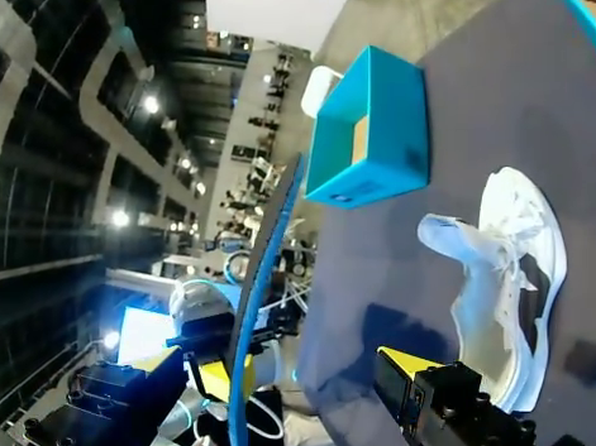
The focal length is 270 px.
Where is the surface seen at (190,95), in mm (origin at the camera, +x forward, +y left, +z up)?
(6746, 3045, 3850)

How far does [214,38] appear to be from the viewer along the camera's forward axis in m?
5.350

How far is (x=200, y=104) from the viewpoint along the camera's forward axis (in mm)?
6938

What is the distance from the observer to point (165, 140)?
23.092 ft

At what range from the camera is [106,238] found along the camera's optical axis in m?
5.563

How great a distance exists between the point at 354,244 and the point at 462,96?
1.554ft

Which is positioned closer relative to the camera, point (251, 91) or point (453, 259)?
point (453, 259)

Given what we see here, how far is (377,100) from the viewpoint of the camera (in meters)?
0.448

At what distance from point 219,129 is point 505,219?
26.414 feet

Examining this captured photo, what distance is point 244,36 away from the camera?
493.6 centimetres

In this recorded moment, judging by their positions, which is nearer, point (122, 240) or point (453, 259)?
point (453, 259)

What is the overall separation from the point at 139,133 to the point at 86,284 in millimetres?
4274

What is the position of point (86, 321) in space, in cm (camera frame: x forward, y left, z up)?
(478.0, 529.6, -231.5)

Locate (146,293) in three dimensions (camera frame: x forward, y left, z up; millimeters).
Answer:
(5610, 3725, -1663)

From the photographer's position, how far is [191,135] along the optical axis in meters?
7.280

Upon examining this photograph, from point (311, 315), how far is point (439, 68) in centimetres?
86.4

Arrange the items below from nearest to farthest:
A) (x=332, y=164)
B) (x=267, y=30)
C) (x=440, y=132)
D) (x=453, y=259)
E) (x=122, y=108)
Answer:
(x=453, y=259) < (x=440, y=132) < (x=332, y=164) < (x=267, y=30) < (x=122, y=108)

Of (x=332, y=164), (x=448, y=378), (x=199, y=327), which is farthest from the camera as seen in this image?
(x=332, y=164)

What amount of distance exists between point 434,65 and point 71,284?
6901 mm

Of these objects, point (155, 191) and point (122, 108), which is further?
point (155, 191)

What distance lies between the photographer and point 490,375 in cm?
20.2

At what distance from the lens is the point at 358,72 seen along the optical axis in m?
0.569

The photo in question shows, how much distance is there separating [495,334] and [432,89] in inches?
19.03
